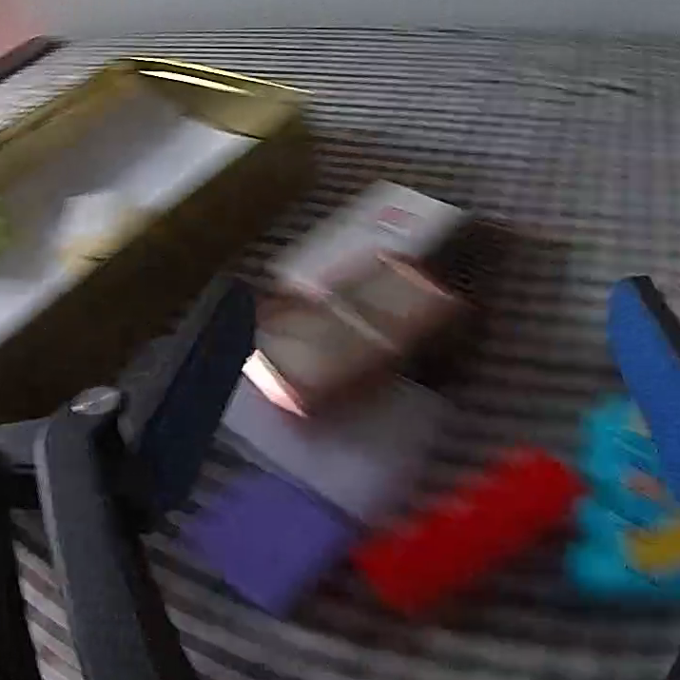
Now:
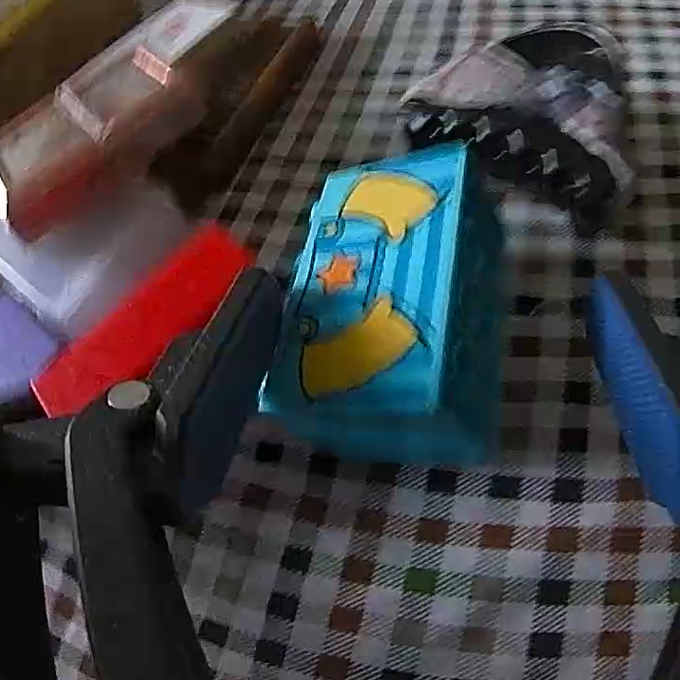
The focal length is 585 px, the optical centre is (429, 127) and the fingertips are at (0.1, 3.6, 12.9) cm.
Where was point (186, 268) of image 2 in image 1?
[519, 478]
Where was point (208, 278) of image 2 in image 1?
[547, 489]
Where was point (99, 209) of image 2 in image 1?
[358, 400]
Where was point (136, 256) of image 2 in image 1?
[408, 448]
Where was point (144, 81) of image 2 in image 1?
[405, 286]
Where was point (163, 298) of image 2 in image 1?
[498, 503]
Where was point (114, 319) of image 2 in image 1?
[435, 515]
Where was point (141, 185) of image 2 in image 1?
[399, 381]
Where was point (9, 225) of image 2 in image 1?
[283, 414]
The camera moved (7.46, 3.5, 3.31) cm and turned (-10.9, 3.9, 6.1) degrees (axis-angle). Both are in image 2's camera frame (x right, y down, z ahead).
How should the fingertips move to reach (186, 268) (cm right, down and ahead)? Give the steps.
Same point in image 1: (519, 478)
Lens distortion: too large to triangulate
Depth ≈ 12.4 cm
Right of the camera ≈ -5.6 cm
Down from the camera ≈ 3.3 cm
From the fingertips = (right, down, depth) - fingertips = (-5.6, 3.3, 12.4) - (0.1, 3.6, 12.9) = (-5.7, -0.3, -0.5) cm
Is that point where the fingertips would close? no
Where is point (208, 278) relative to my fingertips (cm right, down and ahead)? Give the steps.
Same point in image 1: (547, 489)
Lens distortion: too large to triangulate
Depth ≈ 12.4 cm
Right of the camera ≈ -5.1 cm
Down from the camera ≈ 3.4 cm
From the fingertips = (right, down, depth) - fingertips = (-5.1, 3.4, 12.4) - (0.1, 3.6, 12.9) = (-5.2, -0.2, -0.5) cm
Is that point where the fingertips would close? no
